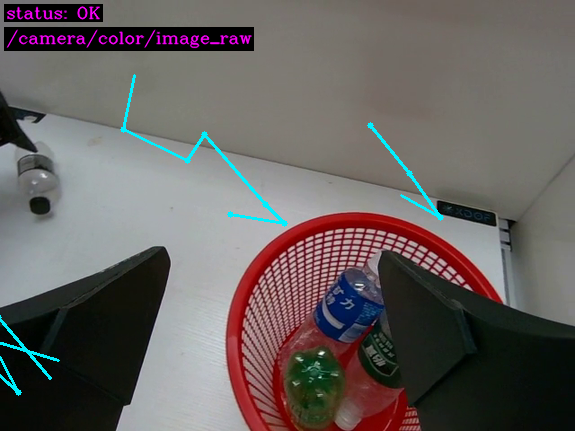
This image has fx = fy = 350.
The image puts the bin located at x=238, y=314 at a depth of 31 cm.
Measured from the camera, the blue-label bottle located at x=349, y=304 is 38 cm away.
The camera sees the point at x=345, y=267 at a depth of 44 cm.
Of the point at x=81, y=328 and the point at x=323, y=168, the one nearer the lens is the point at x=81, y=328.
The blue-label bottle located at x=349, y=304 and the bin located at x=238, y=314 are 13 cm apart.
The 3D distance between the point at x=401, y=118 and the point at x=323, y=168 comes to 19 cm.
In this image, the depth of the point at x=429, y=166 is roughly 64 cm.
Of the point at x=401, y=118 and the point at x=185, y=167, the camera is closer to the point at x=401, y=118.
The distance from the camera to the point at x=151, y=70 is 63 cm.
